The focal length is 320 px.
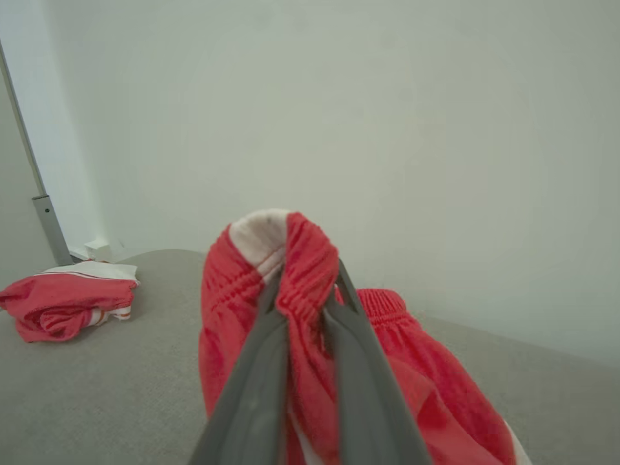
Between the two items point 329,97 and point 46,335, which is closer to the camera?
point 46,335

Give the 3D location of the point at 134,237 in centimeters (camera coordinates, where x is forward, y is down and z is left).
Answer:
(102.2, 1.6, 56.2)

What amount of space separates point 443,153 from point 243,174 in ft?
1.359

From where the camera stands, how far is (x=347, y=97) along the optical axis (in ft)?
1.738

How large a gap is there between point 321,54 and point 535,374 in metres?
0.547

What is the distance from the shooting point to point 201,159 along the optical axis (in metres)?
0.755

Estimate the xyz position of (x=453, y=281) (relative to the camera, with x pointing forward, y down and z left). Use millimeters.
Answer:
(525, 83, -241)

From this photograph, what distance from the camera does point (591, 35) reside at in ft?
1.153

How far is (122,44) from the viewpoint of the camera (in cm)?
78.7

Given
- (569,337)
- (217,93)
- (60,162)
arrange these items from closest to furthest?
(569,337) → (217,93) → (60,162)

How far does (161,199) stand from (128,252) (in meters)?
0.307

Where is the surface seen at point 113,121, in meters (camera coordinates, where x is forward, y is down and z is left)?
(0.897, -0.313, 0.554)

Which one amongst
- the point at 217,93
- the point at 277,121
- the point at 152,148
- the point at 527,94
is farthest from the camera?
the point at 152,148

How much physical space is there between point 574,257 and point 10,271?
1373mm

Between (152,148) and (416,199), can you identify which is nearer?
(416,199)

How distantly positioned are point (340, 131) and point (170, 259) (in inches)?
15.09

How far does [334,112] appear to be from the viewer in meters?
0.548

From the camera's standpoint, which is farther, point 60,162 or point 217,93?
point 60,162

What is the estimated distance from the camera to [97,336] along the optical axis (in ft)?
1.223

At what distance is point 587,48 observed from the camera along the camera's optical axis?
0.357 meters

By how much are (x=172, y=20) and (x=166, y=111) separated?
196 mm

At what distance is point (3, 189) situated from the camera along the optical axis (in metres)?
0.893

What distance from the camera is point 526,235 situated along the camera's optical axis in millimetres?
449
